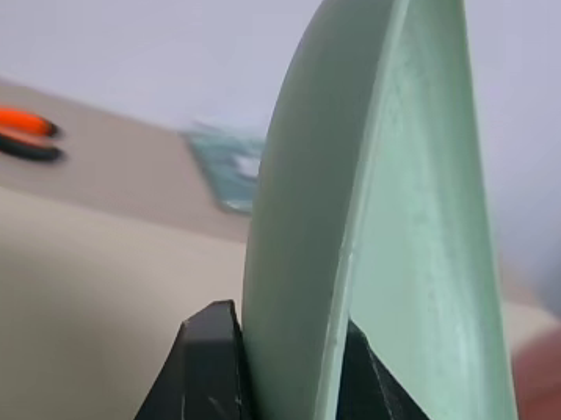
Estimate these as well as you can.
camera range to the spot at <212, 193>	23.9 in.
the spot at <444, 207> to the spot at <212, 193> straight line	16.3 in.
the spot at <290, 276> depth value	2.8 in.
